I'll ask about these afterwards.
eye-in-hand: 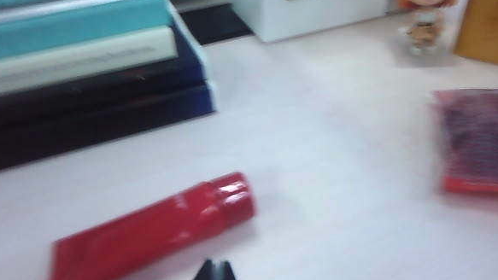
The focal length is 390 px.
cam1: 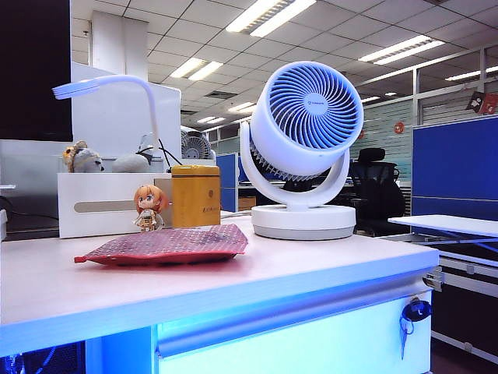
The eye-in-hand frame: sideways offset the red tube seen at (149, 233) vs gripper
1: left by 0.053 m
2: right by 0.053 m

1

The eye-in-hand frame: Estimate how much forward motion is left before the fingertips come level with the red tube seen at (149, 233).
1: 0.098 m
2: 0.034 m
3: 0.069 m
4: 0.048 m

1

